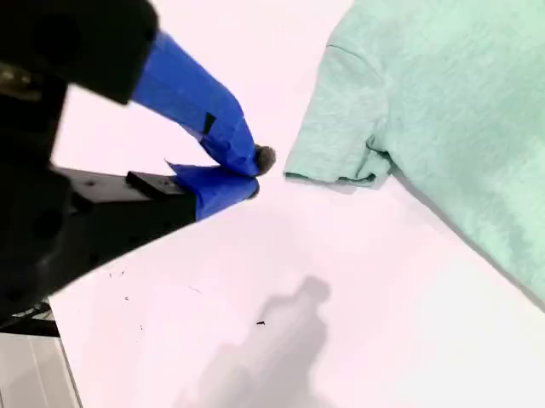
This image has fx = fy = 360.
For the point at (418, 290) versus the point at (288, 42), the deeper object is the point at (288, 42).
The camera sees the point at (328, 371) at a depth of 17cm.
The range from the camera to the point at (152, 374) is 23cm.
